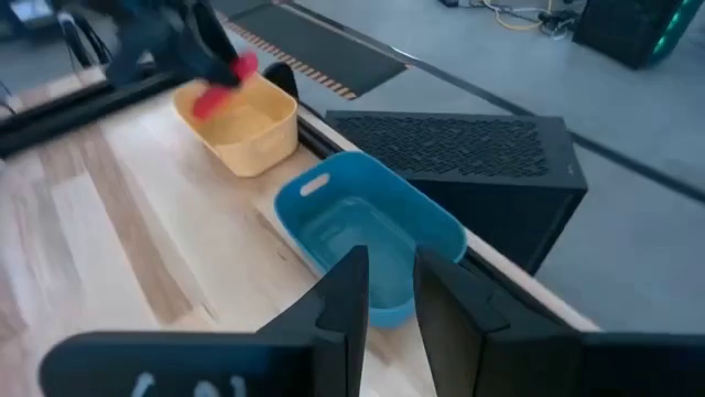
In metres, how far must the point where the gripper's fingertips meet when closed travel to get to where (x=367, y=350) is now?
0.202

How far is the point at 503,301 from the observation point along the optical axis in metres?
0.070

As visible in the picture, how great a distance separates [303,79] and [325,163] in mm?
1999

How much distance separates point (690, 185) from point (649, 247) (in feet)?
1.410

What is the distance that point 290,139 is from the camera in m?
0.419

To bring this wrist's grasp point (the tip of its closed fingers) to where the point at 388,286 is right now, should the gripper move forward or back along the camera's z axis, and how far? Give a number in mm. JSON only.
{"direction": "forward", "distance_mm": 207}

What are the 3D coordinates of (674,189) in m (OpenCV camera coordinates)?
(1.296, -0.051, 1.452)

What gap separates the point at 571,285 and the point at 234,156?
48.24 inches

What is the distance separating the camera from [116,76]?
26.8cm

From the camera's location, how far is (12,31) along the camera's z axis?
2.630 metres

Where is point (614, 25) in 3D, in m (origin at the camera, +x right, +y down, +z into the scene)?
(1.543, -1.059, 2.138)

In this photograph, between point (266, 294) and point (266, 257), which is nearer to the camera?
point (266, 294)

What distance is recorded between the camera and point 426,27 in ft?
8.582

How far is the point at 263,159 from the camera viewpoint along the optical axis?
1.334ft

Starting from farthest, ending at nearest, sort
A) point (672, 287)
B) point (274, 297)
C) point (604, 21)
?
point (604, 21) → point (672, 287) → point (274, 297)

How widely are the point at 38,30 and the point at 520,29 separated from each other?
3569 millimetres

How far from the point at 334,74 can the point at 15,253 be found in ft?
6.702

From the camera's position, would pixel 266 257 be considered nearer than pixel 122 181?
Yes

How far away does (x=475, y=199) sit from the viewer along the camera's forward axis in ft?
2.581

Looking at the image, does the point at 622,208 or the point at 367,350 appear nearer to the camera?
the point at 367,350

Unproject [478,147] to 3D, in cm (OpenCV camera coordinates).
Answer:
(27.7, -12.5, 82.4)

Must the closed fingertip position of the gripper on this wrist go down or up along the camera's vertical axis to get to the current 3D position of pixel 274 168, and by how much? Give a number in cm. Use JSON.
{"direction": "up", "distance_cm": 5.9}

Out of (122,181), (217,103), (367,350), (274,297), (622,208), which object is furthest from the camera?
(622,208)

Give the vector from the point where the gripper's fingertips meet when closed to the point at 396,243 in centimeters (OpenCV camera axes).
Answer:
(2.6, 2.2, 23.6)

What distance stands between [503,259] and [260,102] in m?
0.357

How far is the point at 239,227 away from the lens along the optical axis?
0.376 metres

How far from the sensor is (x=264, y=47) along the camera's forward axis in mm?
2510
